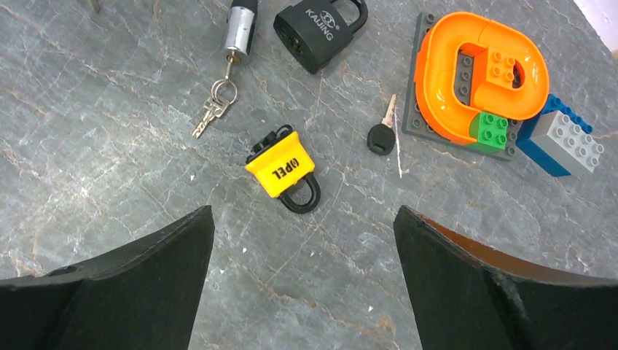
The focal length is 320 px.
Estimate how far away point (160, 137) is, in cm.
25.1
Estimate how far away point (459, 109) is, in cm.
29.3
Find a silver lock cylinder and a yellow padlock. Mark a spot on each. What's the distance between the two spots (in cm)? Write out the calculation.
Silver lock cylinder: pixel (241, 29), depth ≈ 25.0 cm
Yellow padlock: pixel (283, 169), depth ≈ 24.5 cm
Gap in the image plane ≈ 11.7 cm
Depth gap = 25.0 − 24.5 = 0.5 cm
Distance = √(gap in the image plane² + depth gap²) = √(11.7² + 0.5²) = 11.7 cm
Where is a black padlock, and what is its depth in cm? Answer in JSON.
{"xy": [321, 29], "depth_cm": 26.5}
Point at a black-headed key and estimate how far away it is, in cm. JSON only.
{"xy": [382, 133], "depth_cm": 29.3}
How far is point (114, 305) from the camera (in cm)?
7.2
